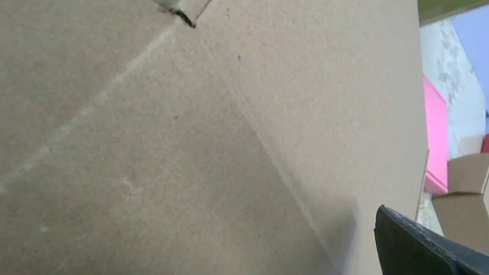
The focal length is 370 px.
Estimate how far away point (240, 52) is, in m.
0.09
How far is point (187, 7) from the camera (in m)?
0.07
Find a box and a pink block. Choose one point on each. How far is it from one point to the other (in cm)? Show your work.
Box: pixel (474, 213), depth ≈ 45.5 cm
Pink block: pixel (436, 108), depth ≈ 46.2 cm
Offset in the image plane ≈ 13.8 cm
Depth offset = 46.2 - 45.5 = 0.7 cm
Distance = √(offset in the image plane² + depth offset²) = √(13.8² + 0.7²) = 13.8 cm
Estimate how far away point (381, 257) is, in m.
0.14
